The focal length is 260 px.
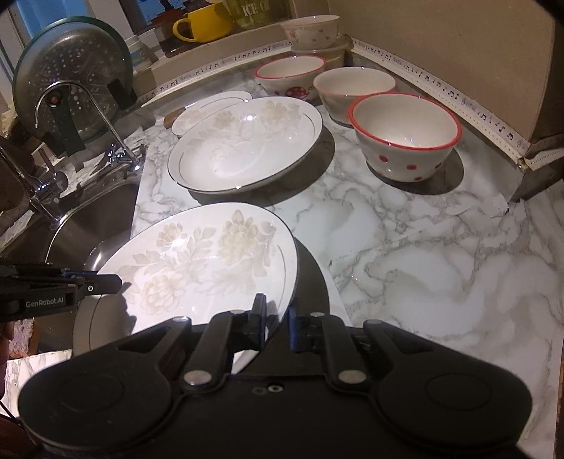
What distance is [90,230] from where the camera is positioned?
48.5 cm

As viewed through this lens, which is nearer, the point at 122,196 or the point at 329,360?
the point at 329,360

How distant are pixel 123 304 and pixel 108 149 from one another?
49.0cm

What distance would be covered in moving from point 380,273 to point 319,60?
0.365 metres

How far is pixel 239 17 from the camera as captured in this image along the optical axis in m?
0.391

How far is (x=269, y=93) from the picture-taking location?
1.227 ft

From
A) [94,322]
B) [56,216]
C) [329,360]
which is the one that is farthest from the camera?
[56,216]

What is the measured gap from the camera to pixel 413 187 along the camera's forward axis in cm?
24.7

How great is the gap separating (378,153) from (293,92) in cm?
20.8

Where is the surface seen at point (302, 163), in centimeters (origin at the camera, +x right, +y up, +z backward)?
(3.1, 9.1, -30.2)

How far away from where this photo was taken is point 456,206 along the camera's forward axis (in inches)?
8.75

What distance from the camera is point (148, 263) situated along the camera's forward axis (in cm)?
22.4

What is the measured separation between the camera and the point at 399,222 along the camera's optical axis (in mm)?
228

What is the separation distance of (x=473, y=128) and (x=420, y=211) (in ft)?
0.416

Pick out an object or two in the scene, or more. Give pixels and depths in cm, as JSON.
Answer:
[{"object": "desk", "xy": [423, 254], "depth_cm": 20.4}]

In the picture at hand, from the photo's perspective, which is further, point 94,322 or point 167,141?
point 167,141

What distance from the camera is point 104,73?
0.373 m

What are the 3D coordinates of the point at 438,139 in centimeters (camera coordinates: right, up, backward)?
(17.5, 10.9, -23.1)
